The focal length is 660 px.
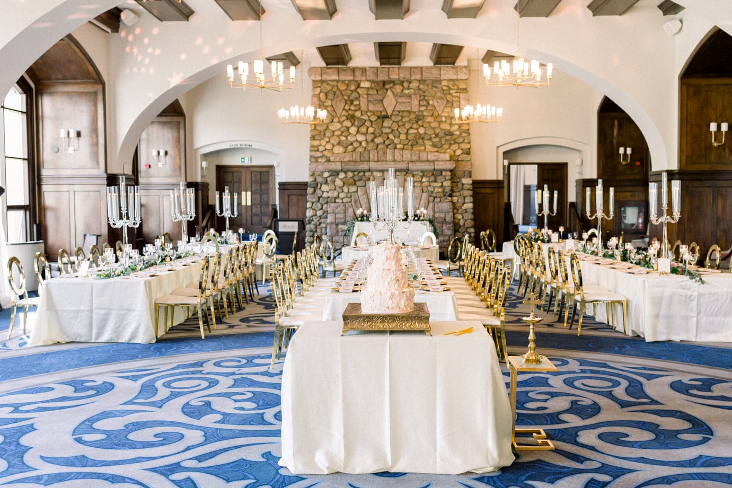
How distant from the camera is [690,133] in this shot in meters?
11.7

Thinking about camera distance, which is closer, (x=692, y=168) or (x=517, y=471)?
(x=517, y=471)

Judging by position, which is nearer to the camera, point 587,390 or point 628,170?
point 587,390

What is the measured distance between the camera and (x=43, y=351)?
644 centimetres

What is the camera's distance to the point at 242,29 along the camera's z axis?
443 inches

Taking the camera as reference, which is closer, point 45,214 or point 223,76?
point 45,214

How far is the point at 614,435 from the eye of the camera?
3.93 metres

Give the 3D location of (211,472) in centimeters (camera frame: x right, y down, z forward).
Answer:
(-79, 118, 343)

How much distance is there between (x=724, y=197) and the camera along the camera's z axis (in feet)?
39.5

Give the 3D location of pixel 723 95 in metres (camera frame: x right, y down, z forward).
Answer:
(6.39, -2.66, 11.74)

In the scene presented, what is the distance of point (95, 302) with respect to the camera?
682cm

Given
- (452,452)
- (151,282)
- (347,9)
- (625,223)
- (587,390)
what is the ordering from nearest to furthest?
(452,452) < (587,390) < (151,282) < (347,9) < (625,223)

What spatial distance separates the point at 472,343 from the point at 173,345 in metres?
4.31

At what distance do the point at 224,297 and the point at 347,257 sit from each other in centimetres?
259

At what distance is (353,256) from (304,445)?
271 inches

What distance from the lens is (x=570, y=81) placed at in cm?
1649

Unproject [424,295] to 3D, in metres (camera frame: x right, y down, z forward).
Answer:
(0.49, 0.43, 5.53)

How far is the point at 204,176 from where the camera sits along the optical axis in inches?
707

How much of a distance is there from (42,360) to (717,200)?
1125 centimetres

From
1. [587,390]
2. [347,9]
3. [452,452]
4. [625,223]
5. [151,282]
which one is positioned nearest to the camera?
[452,452]

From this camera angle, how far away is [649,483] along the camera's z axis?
3232 millimetres

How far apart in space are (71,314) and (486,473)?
16.5ft

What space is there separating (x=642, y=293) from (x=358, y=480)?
14.8 ft
